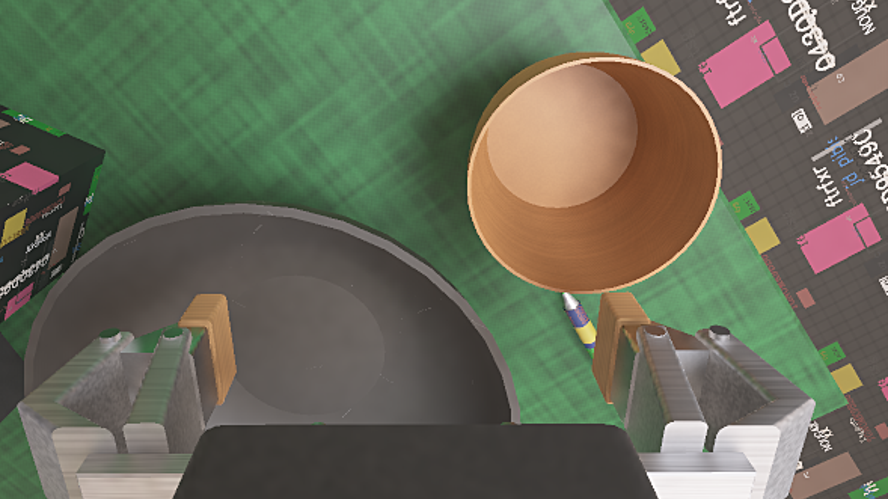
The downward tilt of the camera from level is 65 deg.
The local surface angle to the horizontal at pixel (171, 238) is 58 deg.
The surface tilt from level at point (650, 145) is 75 deg.
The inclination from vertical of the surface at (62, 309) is 17 deg.
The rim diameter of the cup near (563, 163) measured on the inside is 6.8 centimeters.
